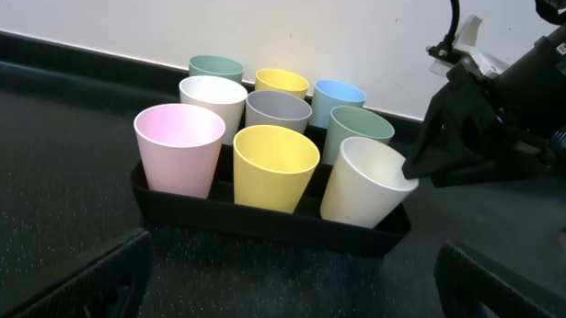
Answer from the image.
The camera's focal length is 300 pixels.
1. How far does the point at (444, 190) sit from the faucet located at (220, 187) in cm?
No faucet in view.
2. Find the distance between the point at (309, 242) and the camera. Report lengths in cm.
28 cm.
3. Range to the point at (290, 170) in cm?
29 cm.
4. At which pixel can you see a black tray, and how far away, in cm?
(239, 221), 27 cm
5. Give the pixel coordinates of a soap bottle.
Soap bottle not visible.
